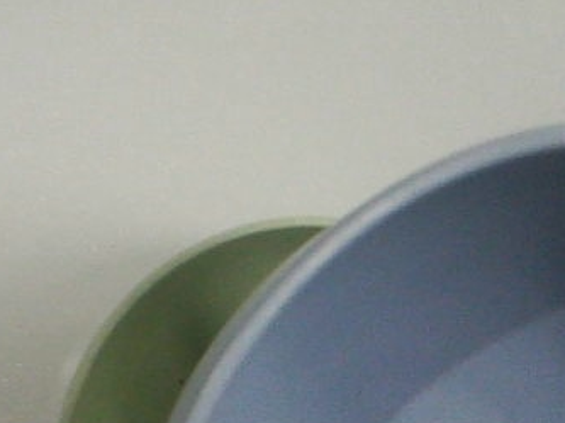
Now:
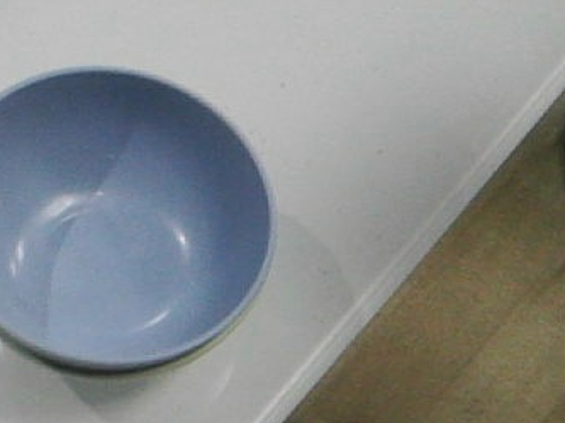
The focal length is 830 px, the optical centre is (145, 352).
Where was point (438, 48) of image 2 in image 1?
out of view
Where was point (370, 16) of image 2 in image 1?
out of view
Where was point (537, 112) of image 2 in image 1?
out of view
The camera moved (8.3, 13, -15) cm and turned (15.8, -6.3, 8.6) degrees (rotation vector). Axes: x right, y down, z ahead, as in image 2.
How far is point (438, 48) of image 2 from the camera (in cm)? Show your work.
Match in image 1: out of view, so can't triangulate
Estimated depth: about 43.4 cm
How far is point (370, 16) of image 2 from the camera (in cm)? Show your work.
Match in image 1: out of view, so can't triangulate
Estimated depth: about 44.0 cm
